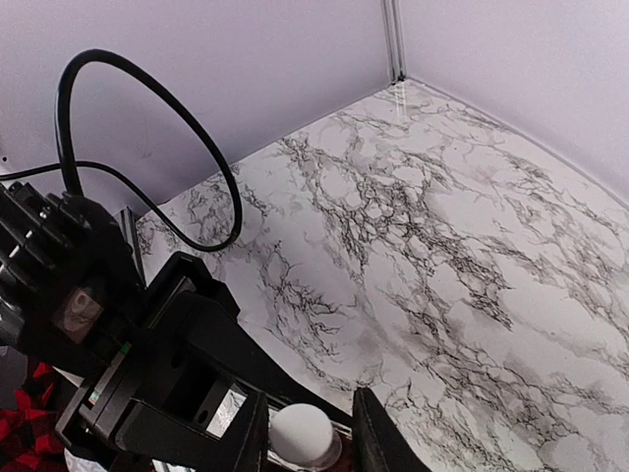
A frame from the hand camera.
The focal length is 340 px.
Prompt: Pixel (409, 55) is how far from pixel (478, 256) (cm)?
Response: About 56.9 centimeters, straight-line.

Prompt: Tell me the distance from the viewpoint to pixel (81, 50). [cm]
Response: Approximately 43.7 centimeters.

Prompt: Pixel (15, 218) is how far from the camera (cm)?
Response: I'd say 5.0 centimeters.

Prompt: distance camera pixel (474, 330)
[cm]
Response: Its depth is about 34.7 centimeters.

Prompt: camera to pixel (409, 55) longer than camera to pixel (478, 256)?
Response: yes

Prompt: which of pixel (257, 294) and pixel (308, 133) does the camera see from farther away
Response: That would be pixel (308, 133).

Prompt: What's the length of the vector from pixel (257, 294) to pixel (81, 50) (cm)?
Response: About 51.2 centimeters, straight-line.

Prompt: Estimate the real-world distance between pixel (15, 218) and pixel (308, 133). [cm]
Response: Around 66.0 centimeters.

